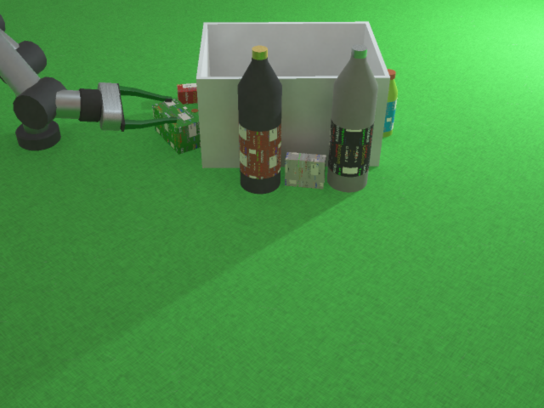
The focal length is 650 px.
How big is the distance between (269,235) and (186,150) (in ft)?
1.173

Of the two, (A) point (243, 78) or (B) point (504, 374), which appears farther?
(A) point (243, 78)

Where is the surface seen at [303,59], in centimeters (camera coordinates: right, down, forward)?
(8.0, -36.0, 163.4)

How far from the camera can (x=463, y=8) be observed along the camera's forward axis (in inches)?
89.24

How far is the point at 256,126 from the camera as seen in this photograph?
1.294 m

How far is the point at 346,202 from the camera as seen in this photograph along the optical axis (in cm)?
137.3

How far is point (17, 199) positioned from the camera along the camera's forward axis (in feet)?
4.509

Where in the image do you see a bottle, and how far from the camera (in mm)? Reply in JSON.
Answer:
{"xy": [352, 123], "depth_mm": 1300}

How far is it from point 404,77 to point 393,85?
346 mm

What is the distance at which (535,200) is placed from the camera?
54.54 inches

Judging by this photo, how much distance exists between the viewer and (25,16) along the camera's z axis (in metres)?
2.176

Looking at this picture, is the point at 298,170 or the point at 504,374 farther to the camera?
the point at 298,170

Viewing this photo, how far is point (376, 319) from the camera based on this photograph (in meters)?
1.113

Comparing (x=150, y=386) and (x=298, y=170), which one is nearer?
(x=150, y=386)

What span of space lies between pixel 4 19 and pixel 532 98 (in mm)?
1664

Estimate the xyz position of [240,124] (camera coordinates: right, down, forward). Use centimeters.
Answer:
(-6.4, -16.1, 132.1)

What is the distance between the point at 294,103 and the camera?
1.379 meters

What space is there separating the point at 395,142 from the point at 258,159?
1.303 ft

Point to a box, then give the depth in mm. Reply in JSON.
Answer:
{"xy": [304, 170], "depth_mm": 1388}
